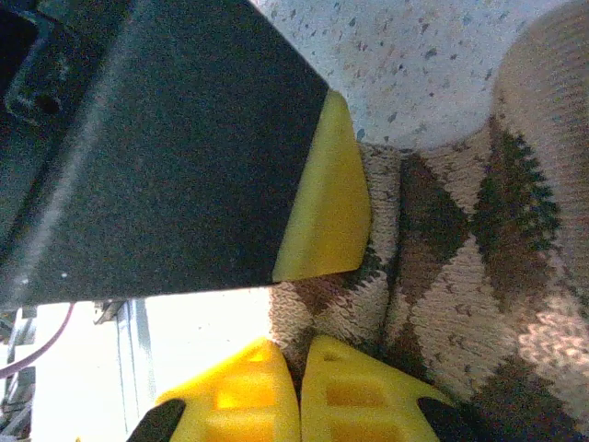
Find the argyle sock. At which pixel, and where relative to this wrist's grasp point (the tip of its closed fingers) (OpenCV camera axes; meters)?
(460,257), offset (0.036, -0.027, -0.011)

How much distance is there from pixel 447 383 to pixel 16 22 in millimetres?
99

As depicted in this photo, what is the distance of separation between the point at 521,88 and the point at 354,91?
0.052 metres

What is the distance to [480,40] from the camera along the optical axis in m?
0.084

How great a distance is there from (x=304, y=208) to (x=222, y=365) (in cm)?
4.0

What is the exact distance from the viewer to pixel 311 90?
0.062 meters

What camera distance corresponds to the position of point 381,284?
89mm

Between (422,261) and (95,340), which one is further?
(95,340)

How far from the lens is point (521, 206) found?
0.071 metres

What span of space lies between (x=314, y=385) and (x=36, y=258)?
50mm

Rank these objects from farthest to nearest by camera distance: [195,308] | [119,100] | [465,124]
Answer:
[195,308] > [465,124] > [119,100]

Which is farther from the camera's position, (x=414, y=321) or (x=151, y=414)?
(x=414, y=321)

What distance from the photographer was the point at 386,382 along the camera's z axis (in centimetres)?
6.8

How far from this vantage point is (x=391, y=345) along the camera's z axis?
0.091 m

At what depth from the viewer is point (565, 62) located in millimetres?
65

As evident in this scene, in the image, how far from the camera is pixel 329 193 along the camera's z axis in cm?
6.6

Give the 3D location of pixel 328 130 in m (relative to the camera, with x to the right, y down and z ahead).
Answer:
(0.006, -0.017, 0.064)

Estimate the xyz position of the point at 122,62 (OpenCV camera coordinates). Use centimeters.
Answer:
(-2.2, -2.0, 4.5)
